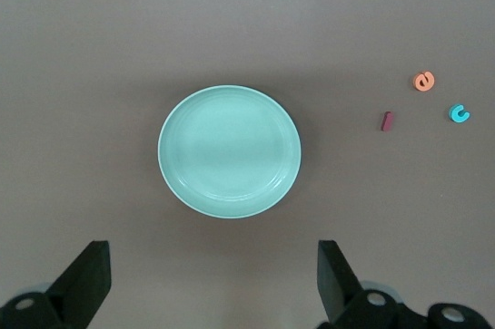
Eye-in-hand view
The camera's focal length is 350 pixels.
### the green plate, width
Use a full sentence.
The green plate has a width of 0.196 m.

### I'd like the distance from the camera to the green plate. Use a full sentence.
Relative to the camera, the green plate sits at a depth of 0.503 m.

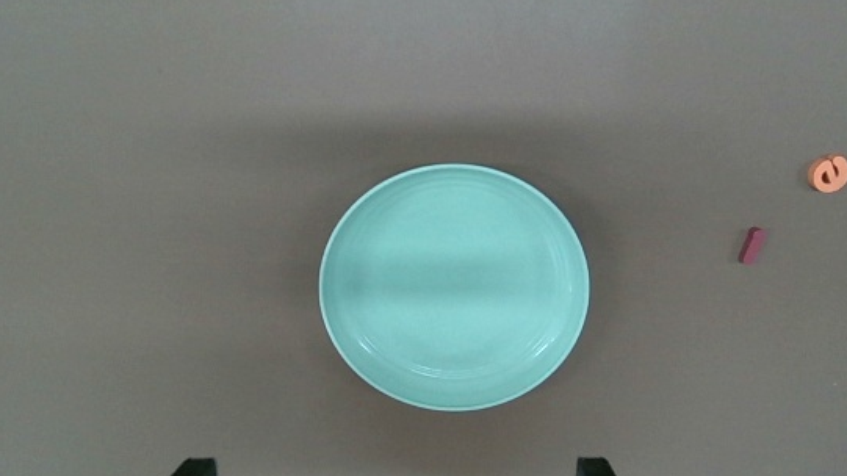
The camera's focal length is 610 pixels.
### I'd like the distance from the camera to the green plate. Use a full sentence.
Relative to the camera, the green plate sits at a depth of 0.458 m.

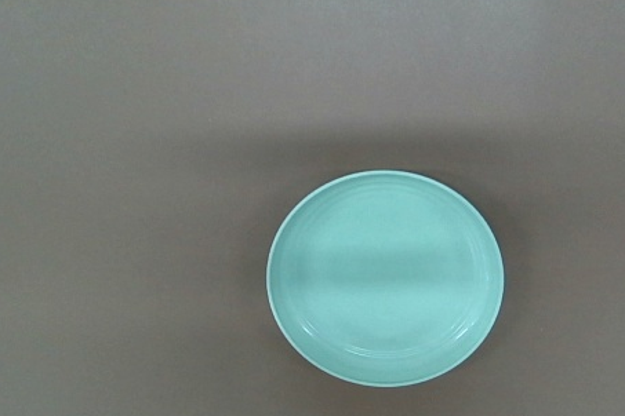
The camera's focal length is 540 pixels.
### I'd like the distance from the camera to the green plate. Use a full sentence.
Relative to the camera, the green plate sits at a depth of 0.462 m.

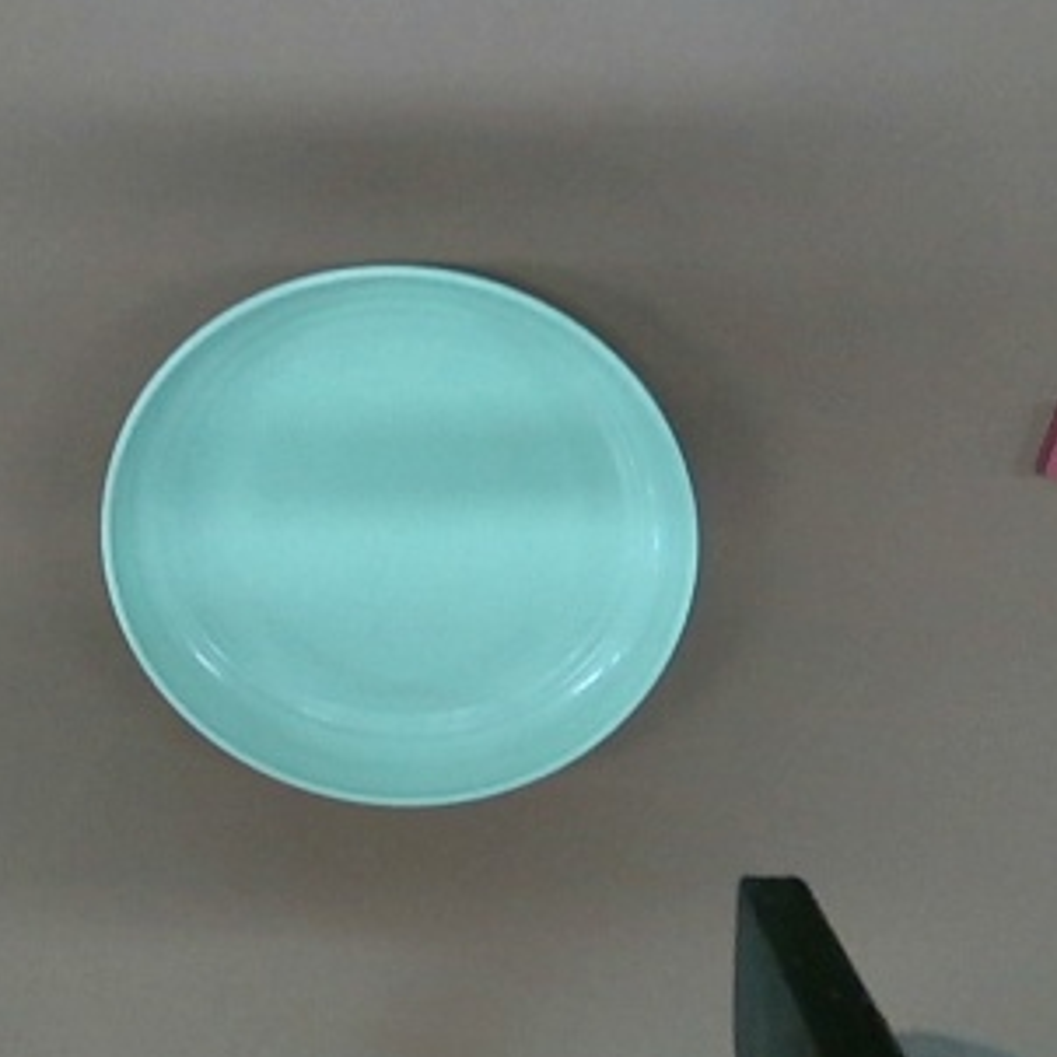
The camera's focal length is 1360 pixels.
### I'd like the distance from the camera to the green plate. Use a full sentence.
Relative to the camera, the green plate sits at a depth of 0.467 m.

